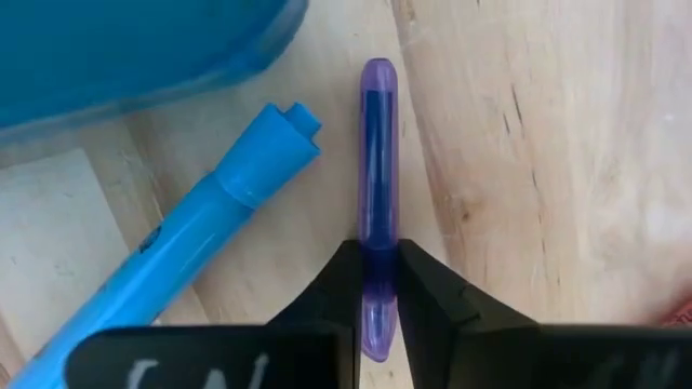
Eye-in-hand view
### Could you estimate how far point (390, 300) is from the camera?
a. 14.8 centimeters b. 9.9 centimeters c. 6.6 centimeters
b

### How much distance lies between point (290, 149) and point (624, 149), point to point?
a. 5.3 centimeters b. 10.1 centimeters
b

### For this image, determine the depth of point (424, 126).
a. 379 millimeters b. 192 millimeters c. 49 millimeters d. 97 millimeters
d

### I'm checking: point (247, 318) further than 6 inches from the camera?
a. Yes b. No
b

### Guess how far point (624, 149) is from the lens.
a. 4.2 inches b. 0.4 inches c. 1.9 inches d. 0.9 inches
a

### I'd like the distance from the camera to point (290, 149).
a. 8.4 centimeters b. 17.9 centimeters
a

